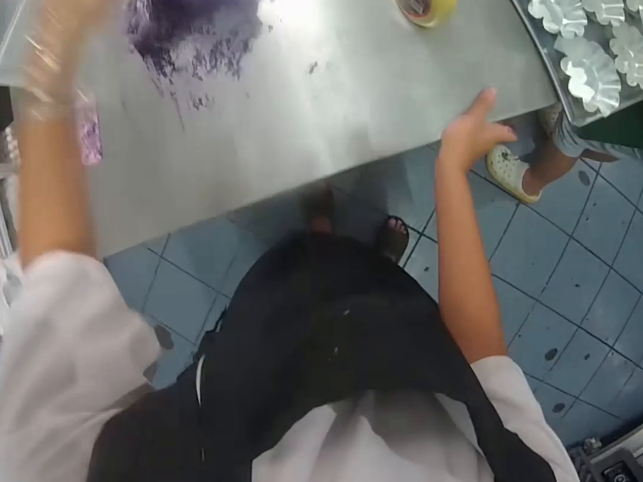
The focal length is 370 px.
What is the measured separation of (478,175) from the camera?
4.159 feet

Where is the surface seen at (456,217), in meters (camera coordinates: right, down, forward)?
(0.158, -0.026, 0.414)

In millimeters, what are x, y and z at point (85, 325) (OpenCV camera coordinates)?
(-156, 59, 206)

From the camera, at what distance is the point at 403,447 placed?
0.190 m

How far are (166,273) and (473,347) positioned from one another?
1396mm

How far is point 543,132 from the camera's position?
1.166 m

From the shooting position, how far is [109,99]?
0.478 m

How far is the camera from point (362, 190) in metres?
1.304

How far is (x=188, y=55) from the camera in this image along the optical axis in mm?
451

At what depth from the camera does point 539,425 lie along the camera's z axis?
24.3 cm

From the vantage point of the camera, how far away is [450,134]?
1.406ft

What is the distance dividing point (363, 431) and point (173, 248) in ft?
4.618

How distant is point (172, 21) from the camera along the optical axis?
42.9cm

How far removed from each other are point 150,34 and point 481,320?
0.582m

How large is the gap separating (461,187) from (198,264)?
1.230 metres

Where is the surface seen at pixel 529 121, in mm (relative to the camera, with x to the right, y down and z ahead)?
(812, -440, 1206)
